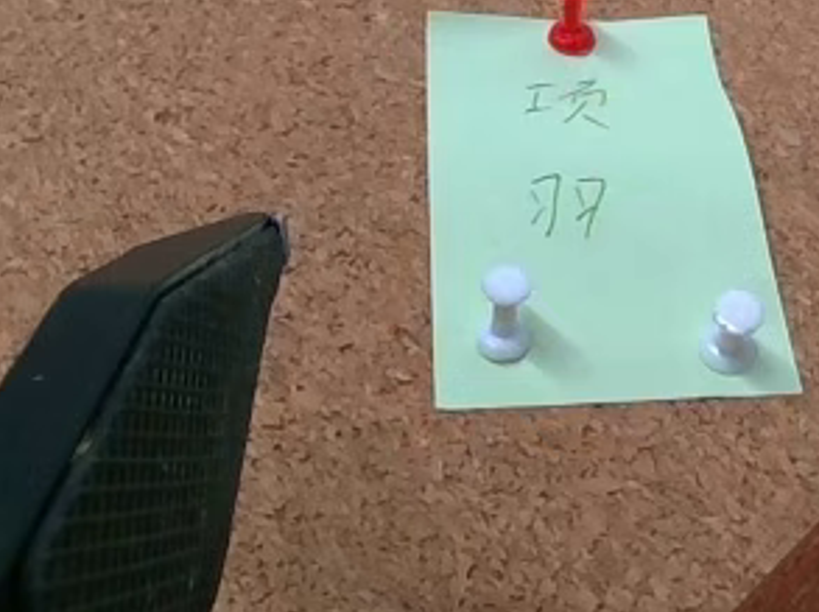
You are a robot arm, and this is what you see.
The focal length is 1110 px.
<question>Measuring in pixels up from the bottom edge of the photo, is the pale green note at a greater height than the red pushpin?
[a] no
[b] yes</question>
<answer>[a] no</answer>
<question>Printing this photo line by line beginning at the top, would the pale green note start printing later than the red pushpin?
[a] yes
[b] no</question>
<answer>[a] yes</answer>
